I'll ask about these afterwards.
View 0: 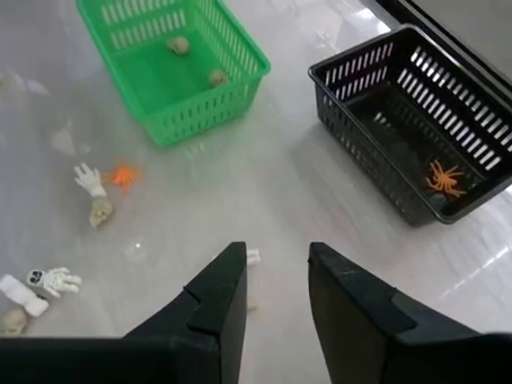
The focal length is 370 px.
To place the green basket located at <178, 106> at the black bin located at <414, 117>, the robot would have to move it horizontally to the right in the image.
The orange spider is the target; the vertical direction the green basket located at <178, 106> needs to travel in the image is down.
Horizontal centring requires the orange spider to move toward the left.
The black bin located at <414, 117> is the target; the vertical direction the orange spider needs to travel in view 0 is up.
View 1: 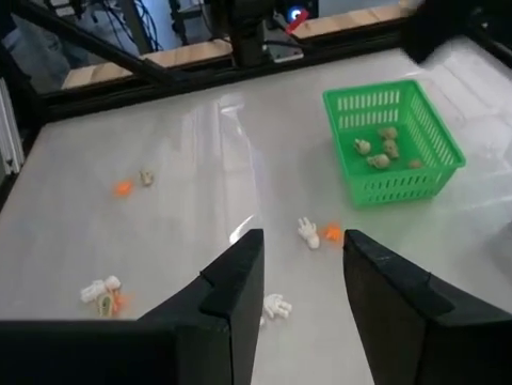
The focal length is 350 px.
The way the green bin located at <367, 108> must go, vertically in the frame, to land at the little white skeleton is down.
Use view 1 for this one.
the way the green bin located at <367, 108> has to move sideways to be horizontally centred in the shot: left.
